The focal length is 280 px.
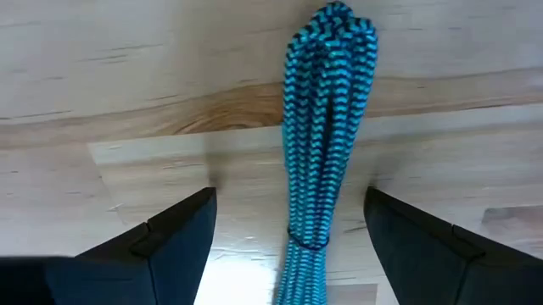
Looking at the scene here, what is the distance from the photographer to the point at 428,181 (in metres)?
0.107

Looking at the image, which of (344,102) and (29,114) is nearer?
(344,102)

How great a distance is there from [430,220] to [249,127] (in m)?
0.065

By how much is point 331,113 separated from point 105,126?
0.280 ft

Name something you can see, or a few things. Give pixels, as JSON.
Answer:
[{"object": "blue cable", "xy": [327, 127]}]

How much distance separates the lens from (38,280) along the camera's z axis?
0.034 m

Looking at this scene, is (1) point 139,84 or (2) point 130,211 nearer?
(1) point 139,84

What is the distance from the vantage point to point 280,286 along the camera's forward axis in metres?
0.132

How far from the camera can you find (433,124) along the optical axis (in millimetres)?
96

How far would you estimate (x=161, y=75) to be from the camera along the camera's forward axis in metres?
0.095

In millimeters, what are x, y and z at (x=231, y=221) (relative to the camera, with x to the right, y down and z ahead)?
(-19, 30, 124)

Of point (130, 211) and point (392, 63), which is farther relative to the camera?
point (130, 211)

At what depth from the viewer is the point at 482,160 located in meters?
0.101

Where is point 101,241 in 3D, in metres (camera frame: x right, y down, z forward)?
(-0.086, 0.043, 0.136)

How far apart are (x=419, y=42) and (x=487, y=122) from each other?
3.9 centimetres

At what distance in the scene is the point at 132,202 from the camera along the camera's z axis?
0.123 m

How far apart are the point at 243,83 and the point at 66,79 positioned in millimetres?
64

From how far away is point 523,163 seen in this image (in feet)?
0.331
